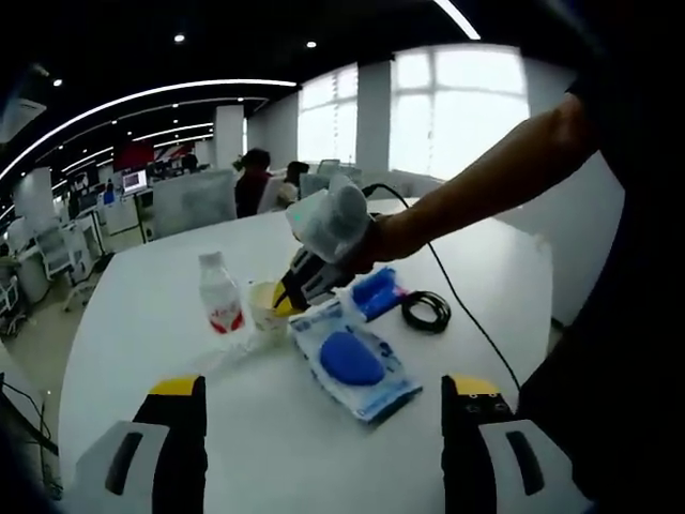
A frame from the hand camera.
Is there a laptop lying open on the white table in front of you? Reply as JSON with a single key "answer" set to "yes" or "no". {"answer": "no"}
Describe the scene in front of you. You are looking over a white table in an office, where a person's arm reaches in from the right holding a gripper device with a cable. On the table are a clear bottle with a red and white label, a cup, a blue-and-white packet and a coiled black cable. People, chairs and desks are visible in the background, with bright windows and ceiling lights.
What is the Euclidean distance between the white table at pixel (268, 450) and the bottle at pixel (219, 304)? 7.5 inches
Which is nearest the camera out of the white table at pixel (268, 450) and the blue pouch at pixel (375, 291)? the white table
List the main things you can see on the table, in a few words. Bottle, cup, blue-and-white packet, blue item, coiled black cable, hand-held gripper
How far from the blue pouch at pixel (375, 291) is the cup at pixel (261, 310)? 9.2 inches
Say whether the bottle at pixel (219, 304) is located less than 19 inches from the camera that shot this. yes
